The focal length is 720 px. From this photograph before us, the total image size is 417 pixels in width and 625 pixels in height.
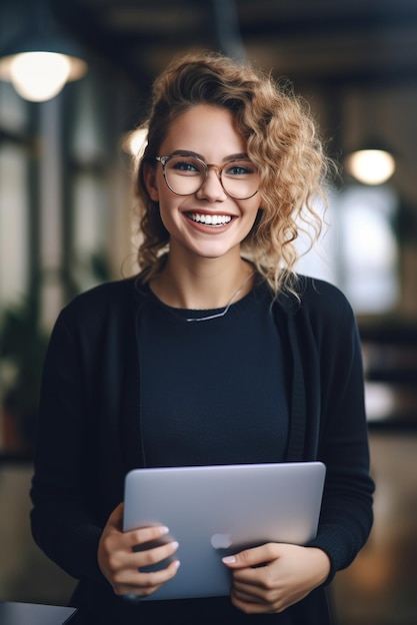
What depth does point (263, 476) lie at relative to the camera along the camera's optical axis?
3.64 feet

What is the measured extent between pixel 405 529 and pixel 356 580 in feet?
2.03

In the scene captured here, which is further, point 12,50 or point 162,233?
point 12,50

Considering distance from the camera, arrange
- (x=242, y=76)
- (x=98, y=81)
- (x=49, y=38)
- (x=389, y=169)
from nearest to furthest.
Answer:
(x=242, y=76) → (x=49, y=38) → (x=389, y=169) → (x=98, y=81)

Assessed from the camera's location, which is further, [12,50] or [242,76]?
[12,50]

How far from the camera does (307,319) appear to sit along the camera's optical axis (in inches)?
54.1

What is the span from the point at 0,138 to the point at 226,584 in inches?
188

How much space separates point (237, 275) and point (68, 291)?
4.16 m

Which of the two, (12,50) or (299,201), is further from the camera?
(12,50)

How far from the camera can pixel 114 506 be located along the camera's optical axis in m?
1.33

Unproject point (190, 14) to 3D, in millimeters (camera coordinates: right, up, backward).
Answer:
(-156, 2586, -6277)

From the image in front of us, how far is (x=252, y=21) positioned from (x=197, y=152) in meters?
5.65

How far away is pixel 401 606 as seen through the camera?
313 cm

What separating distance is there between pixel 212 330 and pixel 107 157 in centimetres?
664

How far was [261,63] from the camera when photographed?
7891 millimetres

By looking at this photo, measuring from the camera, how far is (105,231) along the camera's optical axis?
7.97 meters

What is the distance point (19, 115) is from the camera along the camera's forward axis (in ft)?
18.7

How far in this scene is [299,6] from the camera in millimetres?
6133

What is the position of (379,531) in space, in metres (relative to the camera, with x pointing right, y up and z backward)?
(0.89, -1.14, -3.77)

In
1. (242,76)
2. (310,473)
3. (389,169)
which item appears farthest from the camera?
(389,169)

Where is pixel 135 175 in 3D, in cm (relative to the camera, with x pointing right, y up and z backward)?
(-15, 28, -149)

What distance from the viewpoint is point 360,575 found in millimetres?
3383

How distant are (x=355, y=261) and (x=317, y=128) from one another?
7893mm
